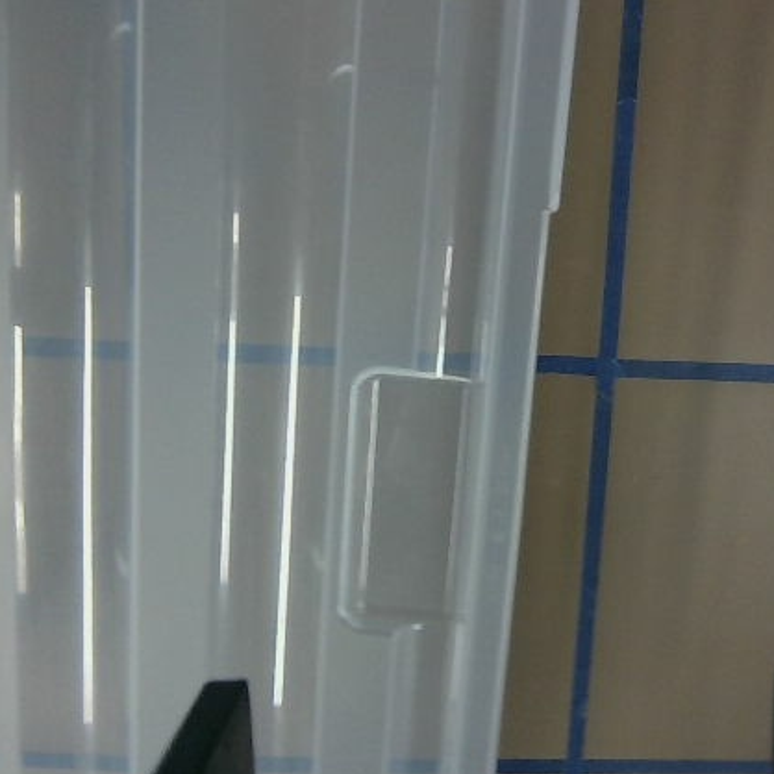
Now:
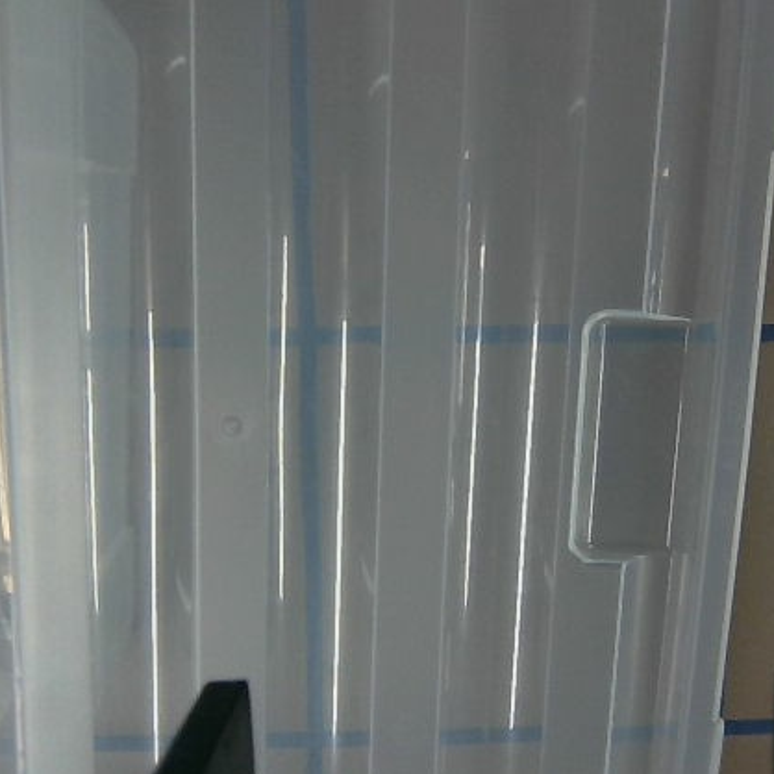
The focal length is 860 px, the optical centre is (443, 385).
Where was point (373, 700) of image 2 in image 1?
hidden
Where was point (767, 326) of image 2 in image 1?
[634, 364]
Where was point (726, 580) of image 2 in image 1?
[496, 656]
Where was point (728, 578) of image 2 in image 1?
[498, 654]
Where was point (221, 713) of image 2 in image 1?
on the gripper
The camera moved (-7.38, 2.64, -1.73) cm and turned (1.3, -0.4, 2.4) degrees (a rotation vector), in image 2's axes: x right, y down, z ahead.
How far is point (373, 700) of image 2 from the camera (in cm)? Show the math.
Same point in image 1: hidden, so can't triangulate
Depth ≈ 50.1 cm
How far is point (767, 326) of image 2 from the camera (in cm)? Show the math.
Same point in image 1: (634, 364)
Lens distortion: small
Without the rotation = (634, 364) rotated by (-1.3, 0.4, -2.4) degrees = (640, 375)
Disparity in x = 640 - 767 = -127 px
Pixels from centre = 640 - 443 = 197 px
Depth = (focal length * move right - pixels from centre * move ahead) / disparity = (860 * (-7.38) - 197 * (-1.73)) / (-127) = (-6346.8 - (-340.81)) / (-127) = -6005.99 / (-127) = 47.3 cm
